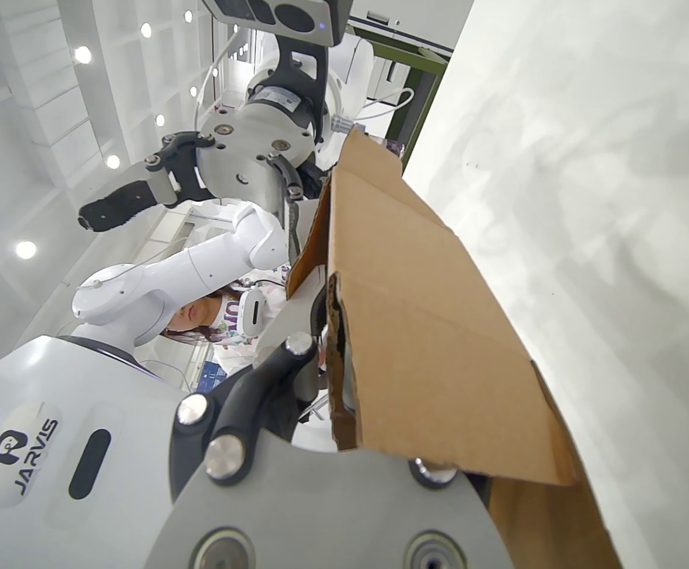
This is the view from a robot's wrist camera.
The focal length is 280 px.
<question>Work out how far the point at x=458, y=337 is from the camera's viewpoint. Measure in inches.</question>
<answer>Around 3.2 inches</answer>
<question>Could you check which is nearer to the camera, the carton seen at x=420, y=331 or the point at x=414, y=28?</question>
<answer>The carton seen at x=420, y=331</answer>
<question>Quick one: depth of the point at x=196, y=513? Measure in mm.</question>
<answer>Around 52 millimeters</answer>
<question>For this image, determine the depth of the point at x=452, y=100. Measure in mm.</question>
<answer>Around 375 millimeters</answer>
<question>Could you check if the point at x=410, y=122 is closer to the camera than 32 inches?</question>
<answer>No</answer>
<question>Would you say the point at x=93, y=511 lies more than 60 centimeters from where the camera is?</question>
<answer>No</answer>
